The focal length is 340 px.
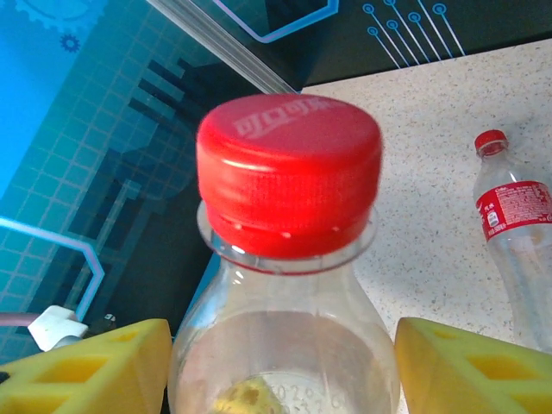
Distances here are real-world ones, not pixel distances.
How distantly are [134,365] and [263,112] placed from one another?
6.0 cm

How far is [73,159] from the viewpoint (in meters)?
0.618

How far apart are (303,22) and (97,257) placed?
58.6 centimetres

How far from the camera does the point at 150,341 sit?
79mm

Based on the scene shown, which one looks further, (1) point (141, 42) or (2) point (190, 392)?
(1) point (141, 42)

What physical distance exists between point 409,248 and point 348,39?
1.211 ft

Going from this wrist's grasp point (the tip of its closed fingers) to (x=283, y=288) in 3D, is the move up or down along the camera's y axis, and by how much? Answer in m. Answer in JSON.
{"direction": "up", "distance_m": 0.018}

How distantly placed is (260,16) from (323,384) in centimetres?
67.0

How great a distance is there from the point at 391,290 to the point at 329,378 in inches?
14.88

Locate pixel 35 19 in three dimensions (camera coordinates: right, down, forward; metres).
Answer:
(-0.405, -0.320, 0.561)

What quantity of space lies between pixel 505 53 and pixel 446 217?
237 millimetres

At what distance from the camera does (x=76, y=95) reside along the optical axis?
23.81 inches

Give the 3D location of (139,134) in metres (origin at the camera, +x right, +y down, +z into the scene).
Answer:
(-0.277, -0.151, 0.674)

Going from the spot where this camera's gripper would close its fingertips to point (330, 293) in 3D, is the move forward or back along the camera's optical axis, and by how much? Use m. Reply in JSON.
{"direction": "back", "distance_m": 0.017}

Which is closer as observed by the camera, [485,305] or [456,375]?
[456,375]

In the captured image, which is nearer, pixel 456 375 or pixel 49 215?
pixel 456 375

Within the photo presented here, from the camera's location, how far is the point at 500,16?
1.351ft

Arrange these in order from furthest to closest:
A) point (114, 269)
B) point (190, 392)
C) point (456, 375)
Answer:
point (114, 269), point (190, 392), point (456, 375)

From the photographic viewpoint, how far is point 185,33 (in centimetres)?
69.3

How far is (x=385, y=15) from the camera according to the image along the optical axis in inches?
19.25

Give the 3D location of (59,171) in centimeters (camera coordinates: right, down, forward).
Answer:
(-39.6, -7.1, 60.9)

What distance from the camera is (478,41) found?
1.504ft

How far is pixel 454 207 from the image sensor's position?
0.409 metres

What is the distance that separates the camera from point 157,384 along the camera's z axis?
0.274 ft

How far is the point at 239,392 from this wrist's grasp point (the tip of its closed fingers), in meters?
0.020

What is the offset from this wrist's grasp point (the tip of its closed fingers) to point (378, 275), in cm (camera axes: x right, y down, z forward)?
(13.3, 5.2, 35.5)

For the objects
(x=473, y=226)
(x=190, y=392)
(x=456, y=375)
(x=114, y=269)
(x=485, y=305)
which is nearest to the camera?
(x=456, y=375)
